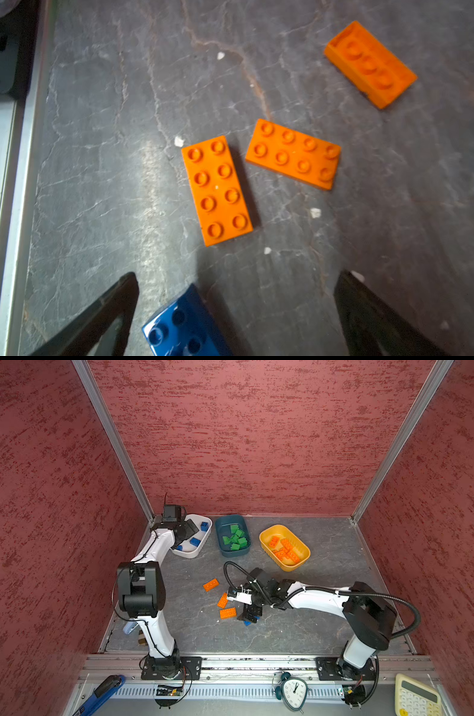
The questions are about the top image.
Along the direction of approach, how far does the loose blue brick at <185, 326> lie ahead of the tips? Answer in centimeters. 0.6 cm
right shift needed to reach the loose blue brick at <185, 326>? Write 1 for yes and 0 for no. 0
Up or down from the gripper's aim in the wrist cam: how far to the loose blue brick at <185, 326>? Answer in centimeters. 4.2 cm down
